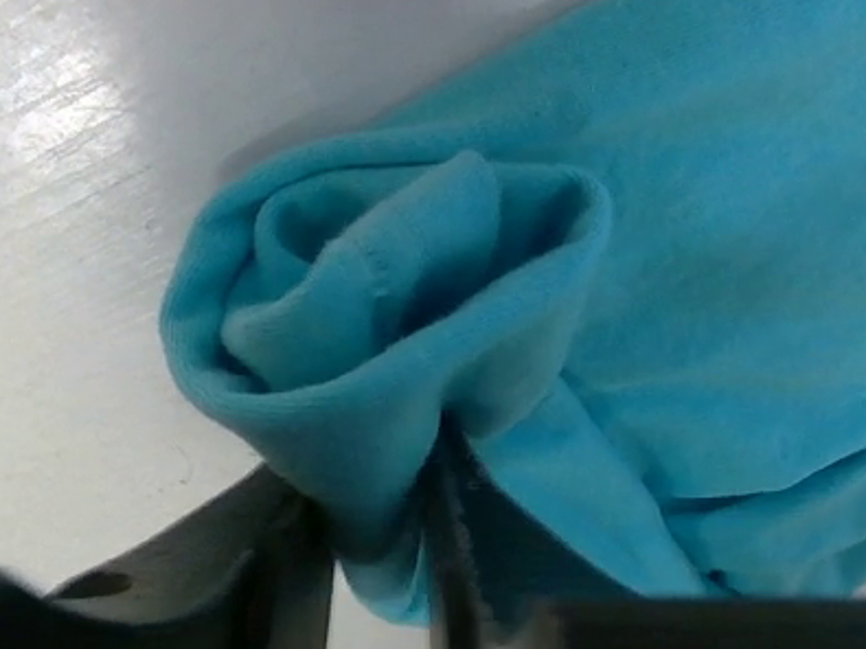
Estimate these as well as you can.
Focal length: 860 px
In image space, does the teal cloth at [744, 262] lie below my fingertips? no
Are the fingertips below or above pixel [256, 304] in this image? below
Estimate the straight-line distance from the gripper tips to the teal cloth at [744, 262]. 2.7 inches
